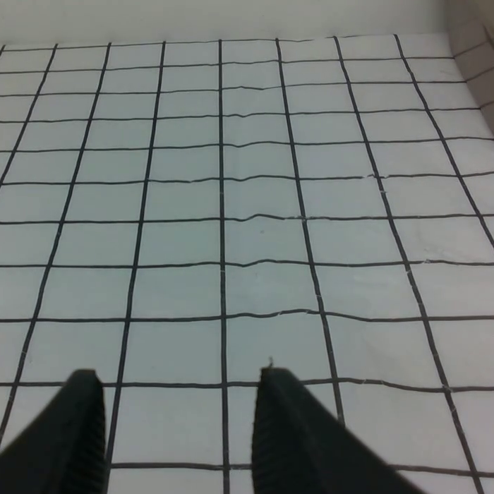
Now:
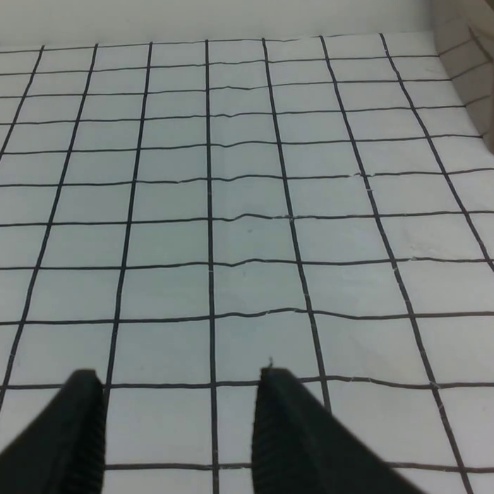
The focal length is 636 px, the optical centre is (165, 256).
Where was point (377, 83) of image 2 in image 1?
[391, 84]
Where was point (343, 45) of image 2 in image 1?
[357, 46]
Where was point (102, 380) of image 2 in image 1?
[107, 380]
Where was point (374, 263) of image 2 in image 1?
[387, 265]
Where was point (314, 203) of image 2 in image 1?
[327, 204]
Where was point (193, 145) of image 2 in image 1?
[206, 144]
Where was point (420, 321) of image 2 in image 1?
[433, 324]
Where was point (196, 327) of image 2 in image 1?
[207, 327]
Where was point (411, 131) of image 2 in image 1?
[425, 133]
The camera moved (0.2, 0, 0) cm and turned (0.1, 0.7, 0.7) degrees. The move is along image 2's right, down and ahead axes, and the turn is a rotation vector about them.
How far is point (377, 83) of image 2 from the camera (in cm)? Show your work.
Same point in image 1: (391, 84)
Lens distortion: small
With the camera's turn undone = (391, 84) rotated by (-0.1, -0.7, -0.7) degrees = (380, 83)
Parallax in x = 380 - 377 = 3 px, too small to triangulate
Estimated depth ≈ 47.8 cm
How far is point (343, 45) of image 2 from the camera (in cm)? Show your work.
Same point in image 1: (357, 46)
Lens distortion: small
With the camera's turn undone = (357, 46) rotated by (-0.1, -0.7, -0.7) degrees = (346, 46)
Parallax in x = 346 - 343 = 3 px, too small to triangulate
Estimated depth ≈ 52.7 cm
